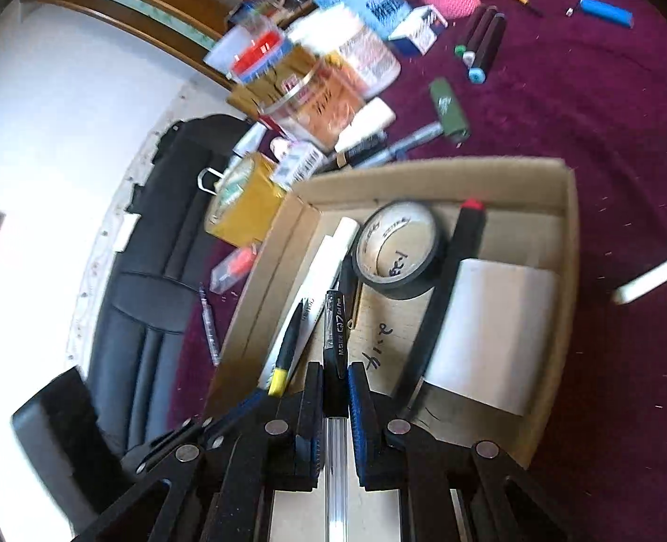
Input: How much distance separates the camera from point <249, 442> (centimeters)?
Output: Around 6.8 centimeters.
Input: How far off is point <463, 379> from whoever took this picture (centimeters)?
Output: Around 9.7 centimeters.
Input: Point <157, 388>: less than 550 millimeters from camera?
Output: No.
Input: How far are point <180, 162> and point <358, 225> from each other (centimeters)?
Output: Around 121.5 centimeters.
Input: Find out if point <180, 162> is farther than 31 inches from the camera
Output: Yes.
